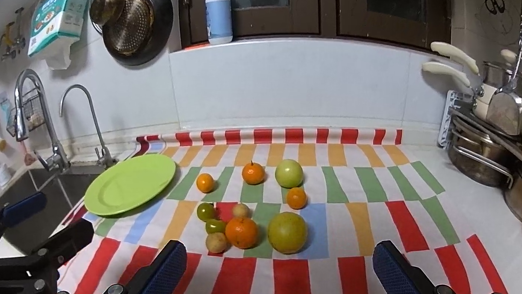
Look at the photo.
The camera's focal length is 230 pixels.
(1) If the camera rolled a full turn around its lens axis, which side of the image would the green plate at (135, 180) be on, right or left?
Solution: Left
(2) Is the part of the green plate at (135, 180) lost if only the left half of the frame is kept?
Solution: No
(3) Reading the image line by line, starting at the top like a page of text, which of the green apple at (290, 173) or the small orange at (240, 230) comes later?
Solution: The small orange
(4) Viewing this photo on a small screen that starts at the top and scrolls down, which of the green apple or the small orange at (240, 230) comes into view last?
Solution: The small orange
